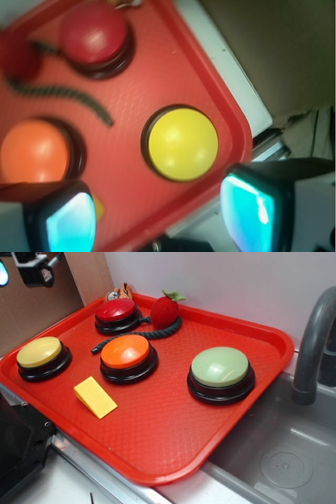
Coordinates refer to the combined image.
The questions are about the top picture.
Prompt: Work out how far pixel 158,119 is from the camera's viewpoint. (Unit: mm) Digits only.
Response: 172

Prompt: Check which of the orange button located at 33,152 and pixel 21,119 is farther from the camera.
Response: pixel 21,119

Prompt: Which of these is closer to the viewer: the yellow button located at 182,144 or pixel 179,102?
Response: yellow button located at 182,144

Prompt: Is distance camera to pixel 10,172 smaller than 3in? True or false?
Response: false

